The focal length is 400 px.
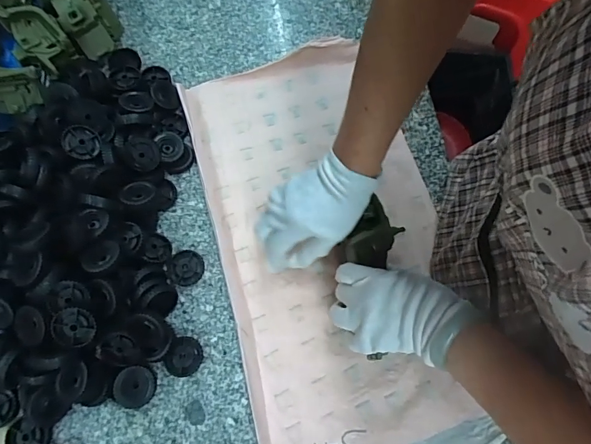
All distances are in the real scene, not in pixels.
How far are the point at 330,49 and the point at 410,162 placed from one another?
206 millimetres

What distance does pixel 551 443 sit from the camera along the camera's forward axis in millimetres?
278

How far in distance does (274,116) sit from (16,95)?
0.336m

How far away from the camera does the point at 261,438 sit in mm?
447

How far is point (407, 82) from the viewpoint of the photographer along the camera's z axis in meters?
0.339

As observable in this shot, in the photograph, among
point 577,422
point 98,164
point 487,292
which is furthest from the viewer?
point 98,164

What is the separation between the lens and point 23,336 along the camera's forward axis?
43.2 cm

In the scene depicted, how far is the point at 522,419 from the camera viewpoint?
29.6 cm

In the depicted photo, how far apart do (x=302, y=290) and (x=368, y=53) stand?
290mm

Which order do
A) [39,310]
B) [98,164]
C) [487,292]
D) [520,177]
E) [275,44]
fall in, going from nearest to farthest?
1. [520,177]
2. [487,292]
3. [39,310]
4. [98,164]
5. [275,44]

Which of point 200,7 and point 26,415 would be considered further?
point 200,7

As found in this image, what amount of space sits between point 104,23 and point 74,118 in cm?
16.4

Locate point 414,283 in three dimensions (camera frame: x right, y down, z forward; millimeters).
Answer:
(118, 61, 397)

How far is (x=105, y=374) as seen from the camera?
0.442 metres

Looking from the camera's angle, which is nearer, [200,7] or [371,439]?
[371,439]

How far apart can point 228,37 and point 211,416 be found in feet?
1.775

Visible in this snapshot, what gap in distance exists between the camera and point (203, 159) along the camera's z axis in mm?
552

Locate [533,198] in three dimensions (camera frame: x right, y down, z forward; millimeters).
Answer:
(119, -11, 200)

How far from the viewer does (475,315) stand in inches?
14.22

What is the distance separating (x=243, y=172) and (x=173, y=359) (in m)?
0.252

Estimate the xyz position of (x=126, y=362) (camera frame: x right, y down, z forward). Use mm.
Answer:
(-190, 158, 452)

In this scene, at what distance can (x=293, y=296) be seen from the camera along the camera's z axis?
0.502 meters

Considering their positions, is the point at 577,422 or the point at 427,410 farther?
the point at 427,410
